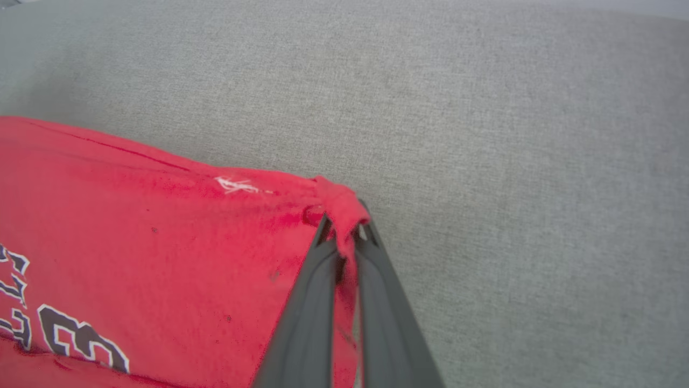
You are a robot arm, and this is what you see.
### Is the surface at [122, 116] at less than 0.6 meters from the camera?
yes

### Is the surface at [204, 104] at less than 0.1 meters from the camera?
no

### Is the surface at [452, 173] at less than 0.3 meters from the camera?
yes

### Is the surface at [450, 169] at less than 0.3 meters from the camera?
yes

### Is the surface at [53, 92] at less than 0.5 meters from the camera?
yes

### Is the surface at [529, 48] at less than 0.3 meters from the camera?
yes

